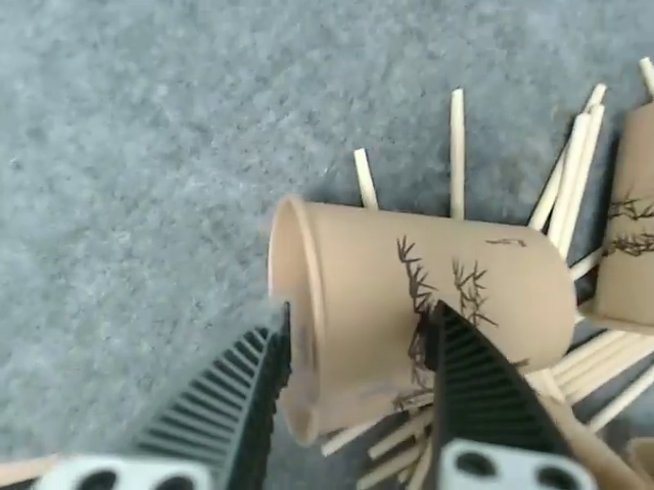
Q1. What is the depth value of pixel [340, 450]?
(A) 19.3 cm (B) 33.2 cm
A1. A

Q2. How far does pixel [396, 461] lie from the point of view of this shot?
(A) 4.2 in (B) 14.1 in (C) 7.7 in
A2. C

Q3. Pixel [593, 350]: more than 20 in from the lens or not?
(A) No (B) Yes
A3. A

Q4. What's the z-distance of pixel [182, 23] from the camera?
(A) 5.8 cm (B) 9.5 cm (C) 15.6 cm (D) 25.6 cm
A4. C

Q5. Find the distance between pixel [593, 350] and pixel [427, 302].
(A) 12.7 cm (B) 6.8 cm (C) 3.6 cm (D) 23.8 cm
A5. A

